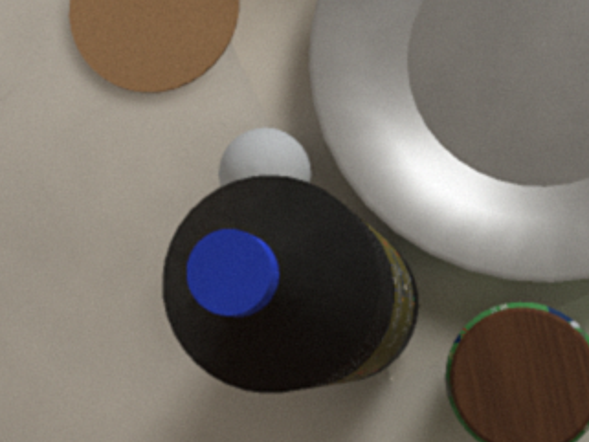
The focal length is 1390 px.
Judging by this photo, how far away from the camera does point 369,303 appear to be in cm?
55.2

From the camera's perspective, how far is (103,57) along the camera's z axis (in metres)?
0.82

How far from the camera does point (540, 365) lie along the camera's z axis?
67.5 cm

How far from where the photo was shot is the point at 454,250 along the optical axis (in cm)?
76.2

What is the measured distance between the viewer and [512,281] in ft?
2.55

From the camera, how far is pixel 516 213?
2.533 ft

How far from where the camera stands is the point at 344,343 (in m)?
0.55

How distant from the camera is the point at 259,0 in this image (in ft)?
2.67

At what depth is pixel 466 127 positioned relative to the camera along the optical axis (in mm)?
786
